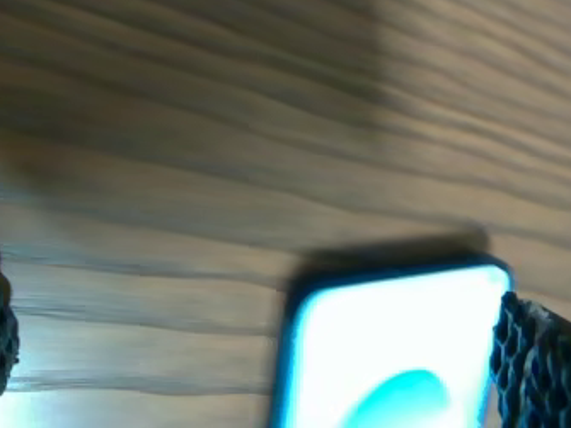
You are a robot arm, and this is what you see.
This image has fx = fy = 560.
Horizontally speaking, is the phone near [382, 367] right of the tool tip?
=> Yes.
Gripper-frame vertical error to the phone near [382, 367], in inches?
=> down by 1.6
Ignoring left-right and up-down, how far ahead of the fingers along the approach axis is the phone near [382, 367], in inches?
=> 1.1
